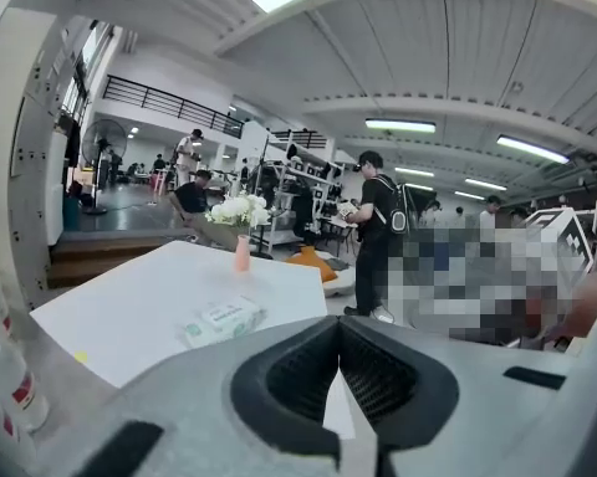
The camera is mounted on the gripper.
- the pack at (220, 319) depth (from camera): 1.3 feet
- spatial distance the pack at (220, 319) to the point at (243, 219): 1.0 feet
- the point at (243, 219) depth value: 2.0 feet
